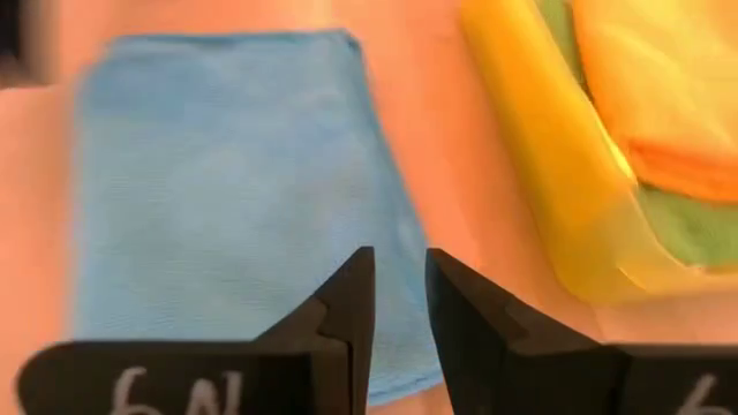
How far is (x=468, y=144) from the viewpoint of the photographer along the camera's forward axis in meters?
0.223

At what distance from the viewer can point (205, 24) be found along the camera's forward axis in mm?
247

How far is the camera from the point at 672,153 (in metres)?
0.160

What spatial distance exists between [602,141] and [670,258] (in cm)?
5.2

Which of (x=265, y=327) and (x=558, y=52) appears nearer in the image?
(x=265, y=327)

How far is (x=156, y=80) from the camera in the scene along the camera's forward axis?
219 mm

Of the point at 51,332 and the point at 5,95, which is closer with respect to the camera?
the point at 51,332

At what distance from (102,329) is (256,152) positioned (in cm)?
10.7

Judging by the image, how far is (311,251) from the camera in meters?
0.180

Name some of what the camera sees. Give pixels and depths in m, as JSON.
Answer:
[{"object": "translucent yellow tray", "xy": [542, 150], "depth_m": 0.190}]

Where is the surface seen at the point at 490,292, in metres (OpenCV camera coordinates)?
(0.025, 0.017, 0.076)

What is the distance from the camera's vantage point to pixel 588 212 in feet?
0.526

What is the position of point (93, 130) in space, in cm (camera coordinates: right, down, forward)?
(-14.8, -4.1, 19.8)

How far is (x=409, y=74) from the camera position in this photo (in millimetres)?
246

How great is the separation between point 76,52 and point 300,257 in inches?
7.55

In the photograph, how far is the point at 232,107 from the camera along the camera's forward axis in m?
0.215

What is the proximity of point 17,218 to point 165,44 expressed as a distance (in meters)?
0.129

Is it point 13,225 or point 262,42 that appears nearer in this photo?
point 13,225
